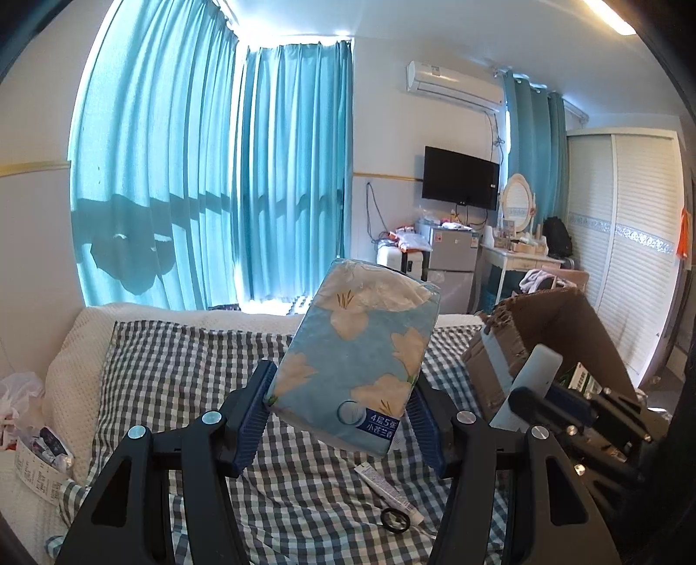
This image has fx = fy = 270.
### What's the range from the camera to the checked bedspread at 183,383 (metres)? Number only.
0.361

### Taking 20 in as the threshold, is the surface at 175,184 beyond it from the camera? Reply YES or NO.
YES

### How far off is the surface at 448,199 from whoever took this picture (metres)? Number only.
1.970

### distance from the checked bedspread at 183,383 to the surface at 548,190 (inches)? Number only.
120.9

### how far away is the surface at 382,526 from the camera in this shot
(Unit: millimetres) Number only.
223

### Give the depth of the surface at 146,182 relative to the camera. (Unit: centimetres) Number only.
80.5

